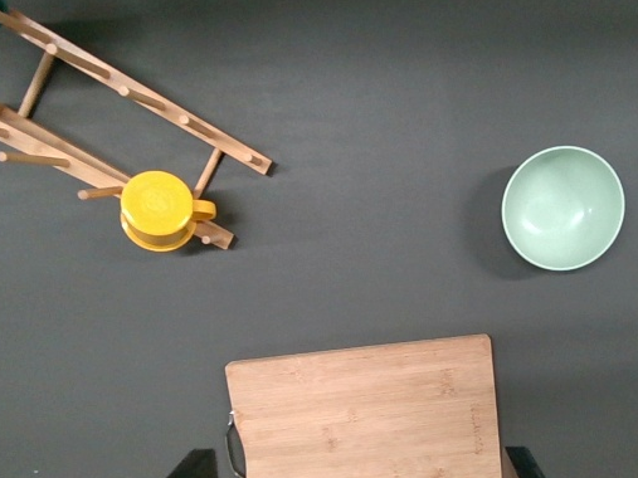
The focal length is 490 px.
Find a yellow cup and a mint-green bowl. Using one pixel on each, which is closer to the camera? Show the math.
Yellow cup: pixel (162, 210), depth ≈ 48.6 cm
Mint-green bowl: pixel (563, 208), depth ≈ 57.5 cm
Compare the depths: 48.6 < 57.5
Closer to the camera: yellow cup
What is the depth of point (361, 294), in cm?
60.5
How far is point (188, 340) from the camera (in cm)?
61.5
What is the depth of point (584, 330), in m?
0.609
